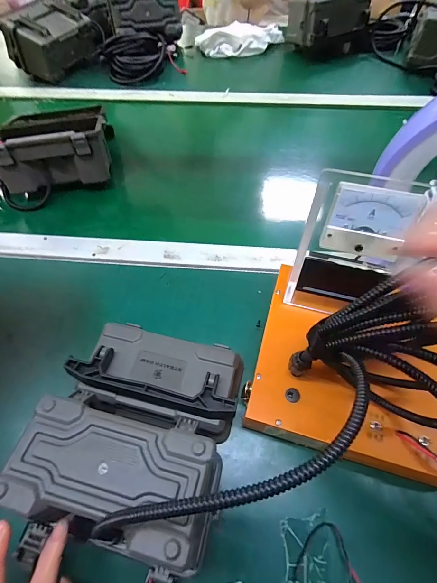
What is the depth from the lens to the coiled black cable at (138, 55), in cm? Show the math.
Edge pixels: (100, 54), (167, 54)
Physical span parallel to the image plane ≈ 15.8 cm
Span in the image = 167 − 100 = 67 px
Focal length ≈ 310 px
Distance = focal length × physical span / span in the image = 310 × 15.8 / 67 = 73.1 cm
